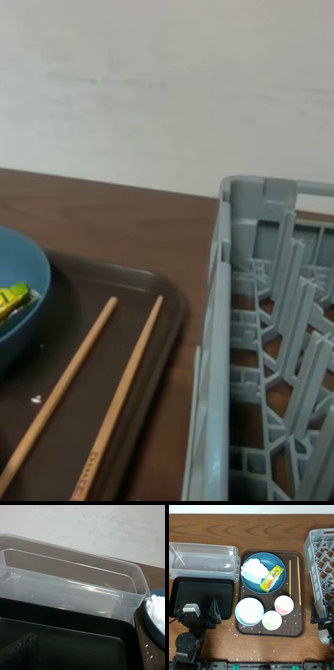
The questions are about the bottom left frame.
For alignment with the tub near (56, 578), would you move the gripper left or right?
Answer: Should be left.
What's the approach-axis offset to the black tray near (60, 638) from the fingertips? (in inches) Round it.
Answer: I'd say 5 inches.
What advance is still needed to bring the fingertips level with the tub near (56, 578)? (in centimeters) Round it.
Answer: 15 centimeters forward.
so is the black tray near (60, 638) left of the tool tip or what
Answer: yes
